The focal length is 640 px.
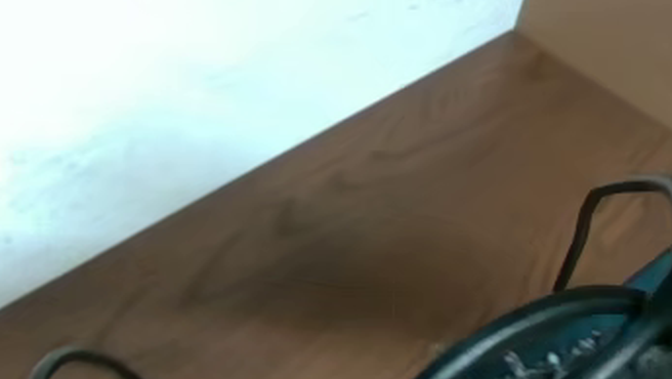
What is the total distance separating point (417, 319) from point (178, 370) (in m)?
0.244

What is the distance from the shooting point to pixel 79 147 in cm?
56.8

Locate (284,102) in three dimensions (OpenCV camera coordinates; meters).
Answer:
(-0.059, -0.097, 0.738)

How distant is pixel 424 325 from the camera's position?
0.649 metres

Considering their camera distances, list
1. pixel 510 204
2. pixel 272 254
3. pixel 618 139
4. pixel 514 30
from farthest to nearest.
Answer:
pixel 514 30
pixel 618 139
pixel 510 204
pixel 272 254

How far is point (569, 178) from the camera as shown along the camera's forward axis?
823 mm

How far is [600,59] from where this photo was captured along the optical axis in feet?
3.127

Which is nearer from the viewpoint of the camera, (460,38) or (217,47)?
(217,47)

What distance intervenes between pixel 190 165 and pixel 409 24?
1.108 ft

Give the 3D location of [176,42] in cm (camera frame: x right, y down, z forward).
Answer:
(-14.0, -12.9, 57.7)

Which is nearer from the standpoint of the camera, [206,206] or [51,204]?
[51,204]

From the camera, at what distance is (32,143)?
1.743 feet

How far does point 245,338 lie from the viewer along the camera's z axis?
2.026ft

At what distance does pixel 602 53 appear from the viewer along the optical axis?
3.103ft

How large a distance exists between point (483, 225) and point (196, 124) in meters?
0.348

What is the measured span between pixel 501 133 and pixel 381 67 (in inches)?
7.32

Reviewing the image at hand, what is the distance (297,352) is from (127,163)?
247 mm

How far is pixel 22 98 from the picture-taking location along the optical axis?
50.3 cm

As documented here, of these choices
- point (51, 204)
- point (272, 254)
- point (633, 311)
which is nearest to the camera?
point (633, 311)

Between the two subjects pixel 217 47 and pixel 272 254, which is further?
pixel 272 254

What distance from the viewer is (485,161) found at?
0.830 meters

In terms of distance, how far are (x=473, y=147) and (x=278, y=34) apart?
31.7 centimetres

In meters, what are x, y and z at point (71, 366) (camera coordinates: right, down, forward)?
(-0.246, 0.164, 0.578)
